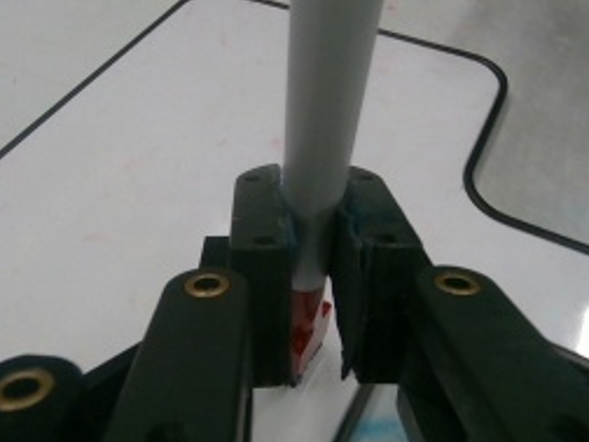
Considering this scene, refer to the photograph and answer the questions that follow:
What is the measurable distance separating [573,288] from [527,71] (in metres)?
0.112

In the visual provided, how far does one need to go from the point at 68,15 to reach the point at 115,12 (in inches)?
0.95

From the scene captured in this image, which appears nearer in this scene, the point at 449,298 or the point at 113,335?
the point at 449,298

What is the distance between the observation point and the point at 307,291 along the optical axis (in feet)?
0.358

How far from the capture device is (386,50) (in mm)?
229

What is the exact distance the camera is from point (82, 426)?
2.35 inches

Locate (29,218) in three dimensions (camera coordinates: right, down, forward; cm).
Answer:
(-9.1, -0.1, 17.1)

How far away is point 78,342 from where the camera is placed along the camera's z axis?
0.468 feet

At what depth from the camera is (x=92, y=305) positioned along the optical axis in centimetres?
15.0

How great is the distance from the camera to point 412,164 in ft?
0.607

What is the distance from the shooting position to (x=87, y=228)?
6.63 inches

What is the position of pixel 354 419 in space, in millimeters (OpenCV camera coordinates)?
(15, 52, 130)

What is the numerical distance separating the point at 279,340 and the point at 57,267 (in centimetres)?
10.4

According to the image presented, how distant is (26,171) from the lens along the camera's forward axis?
185 mm

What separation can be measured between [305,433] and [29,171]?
0.450 ft

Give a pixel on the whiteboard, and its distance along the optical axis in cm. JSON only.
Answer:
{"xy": [134, 162], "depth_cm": 18.7}

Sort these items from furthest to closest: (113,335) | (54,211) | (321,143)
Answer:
(54,211), (113,335), (321,143)

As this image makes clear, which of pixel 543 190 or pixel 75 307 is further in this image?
pixel 543 190
